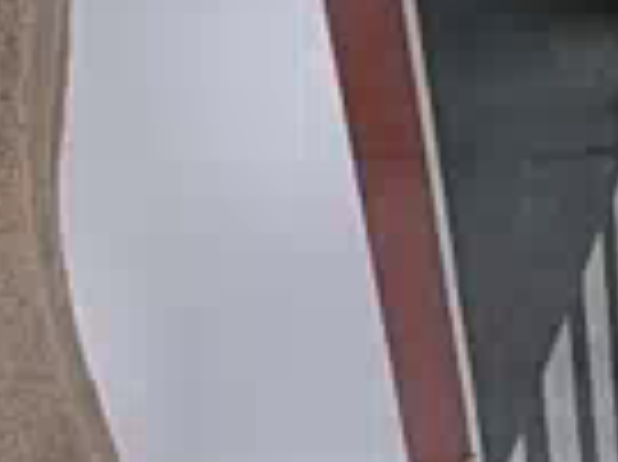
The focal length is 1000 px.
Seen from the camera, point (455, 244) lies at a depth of 3.56 meters.
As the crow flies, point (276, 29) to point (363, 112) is 2.38 meters.
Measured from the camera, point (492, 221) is 3.96 meters away.
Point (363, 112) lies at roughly 2.79 meters from the camera.
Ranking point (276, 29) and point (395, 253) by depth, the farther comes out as point (395, 253).
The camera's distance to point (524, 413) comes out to 4.41 meters.
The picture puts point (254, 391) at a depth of 0.40 meters.
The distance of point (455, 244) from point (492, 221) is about 0.45 meters.
